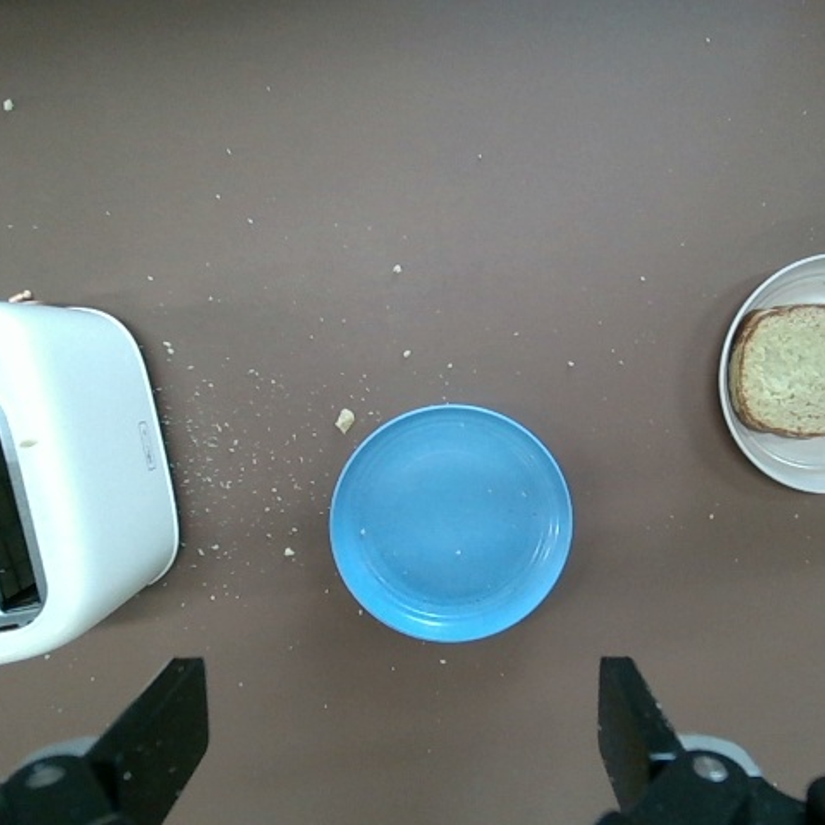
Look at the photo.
Which side of the image, right or left, is farther from the white toaster located at x=26, y=396? Answer: right
Is there more horizontal room between the white toaster located at x=26, y=396 and the left edge of the photo than between it and the right edge? Answer: no
